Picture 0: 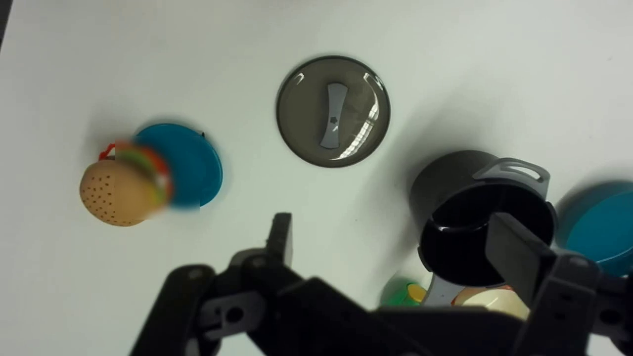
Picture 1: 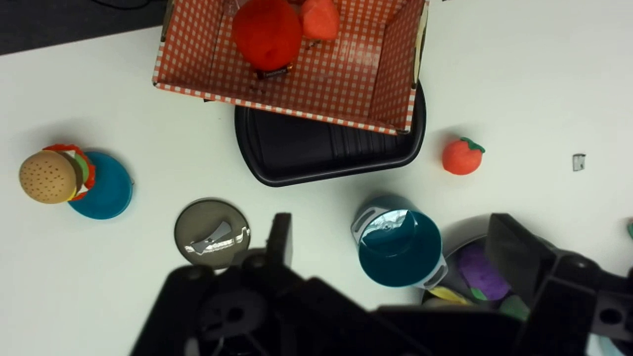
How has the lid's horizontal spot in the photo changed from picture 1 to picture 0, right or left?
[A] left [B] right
[B] right
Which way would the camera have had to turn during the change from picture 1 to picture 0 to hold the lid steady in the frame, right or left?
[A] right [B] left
[A] right
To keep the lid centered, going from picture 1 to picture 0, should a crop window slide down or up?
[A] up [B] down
[A] up
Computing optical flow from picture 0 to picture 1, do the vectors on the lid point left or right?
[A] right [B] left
[B] left
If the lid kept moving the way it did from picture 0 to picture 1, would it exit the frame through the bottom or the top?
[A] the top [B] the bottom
[B] the bottom
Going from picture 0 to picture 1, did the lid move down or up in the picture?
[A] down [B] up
[A] down
